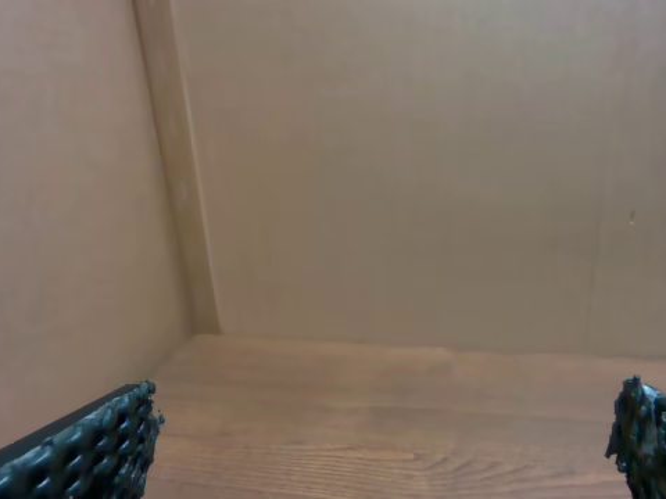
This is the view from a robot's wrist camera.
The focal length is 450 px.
Find the distance between point [161, 477] and the camera. 577 millimetres.
Find the distance between point [121, 225] and the camera. 785 millimetres.
Find the distance between point [358, 316] and the camera. 821 millimetres.
Find the distance between point [129, 223] and the camera. 802 millimetres.
Find the distance between point [49, 442] and the camera. 67 millimetres.
Find the distance between point [348, 107] and the camera. 715 millimetres.
Does the gap between the lens and point [292, 214] exceed 2000 millimetres? No.
